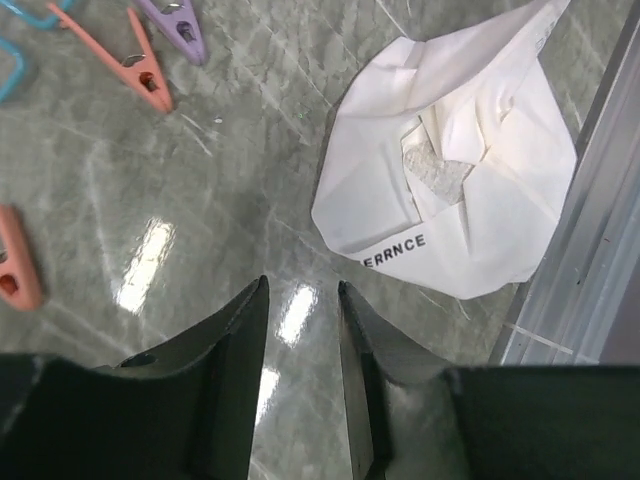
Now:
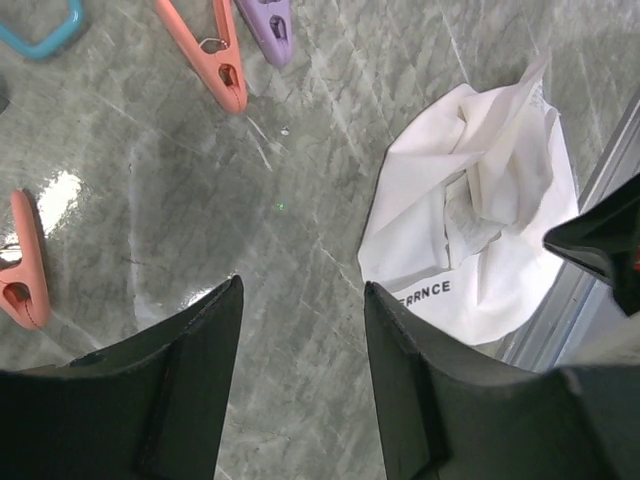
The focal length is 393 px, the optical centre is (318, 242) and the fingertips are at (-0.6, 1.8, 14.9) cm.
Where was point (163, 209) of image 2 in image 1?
[121, 204]
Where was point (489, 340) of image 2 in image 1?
[485, 293]
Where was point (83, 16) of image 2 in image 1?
[27, 63]
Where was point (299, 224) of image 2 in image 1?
[249, 200]
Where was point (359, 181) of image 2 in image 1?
[302, 151]
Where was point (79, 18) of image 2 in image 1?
[23, 65]
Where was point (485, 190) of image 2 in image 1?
[446, 134]
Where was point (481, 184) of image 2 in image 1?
[440, 129]
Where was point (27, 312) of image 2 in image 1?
[20, 297]
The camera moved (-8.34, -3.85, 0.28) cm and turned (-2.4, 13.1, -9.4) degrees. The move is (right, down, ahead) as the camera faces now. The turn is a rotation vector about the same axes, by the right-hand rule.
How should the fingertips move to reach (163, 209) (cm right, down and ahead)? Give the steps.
In image 1: (121, 204)
Lens distortion: small
Without the rotation = (121, 204) rotated by (2.4, -13.1, 9.4) degrees = (2, 135)
Shift in x = 2 - 163 = -161 px
Pixels from centre = 2 - 318 = -316 px
Depth = (focal length · move right - pixels from centre · move ahead) / shift = (393 · (-8.34) - (-316) · 0.28) / (-161) = (-3277.62 - (-88.48)) / (-161) = -3189.14 / (-161) = 19.8 cm
Right of the camera = (x - centre x) · depth / focal length = (163 - 318) · 19.8 / 393 = -7.8 cm
Down from the camera = (y - centre y) · depth / focal length = (209 - 242) · 19.8 / 393 = -1.7 cm
From the fingertips = (right, down, depth) - fingertips = (-7.8, -1.7, 19.8) - (-0.6, 1.8, 14.9) = (-7.2, -3.5, 4.9) cm
If I closed now, would that point be between the fingertips? no
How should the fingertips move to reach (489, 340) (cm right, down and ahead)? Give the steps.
In image 1: (485, 293)
Lens distortion: small
Without the rotation = (485, 293) rotated by (2.4, -13.1, 9.4) degrees = (378, 291)
Shift in x = 378 - 489 = -111 px
Pixels from centre = 378 - 318 = 60 px
Depth = (focal length · move right - pixels from centre · move ahead) / shift = (393 · (-8.34) - 60 · 0.28) / (-111) = (-3277.62 - 16.8) / (-111) = -3294.42 / (-111) = 29.7 cm
Right of the camera = (x - centre x) · depth / focal length = (489 - 318) · 29.7 / 393 = 12.9 cm
Down from the camera = (y - centre y) · depth / focal length = (340 - 242) · 29.7 / 393 = 7.4 cm
From the fingertips = (right, down, depth) - fingertips = (12.9, 7.4, 29.7) - (-0.6, 1.8, 14.9) = (13.5, 5.6, 14.8) cm
If I closed now, would that point be between the fingertips? no
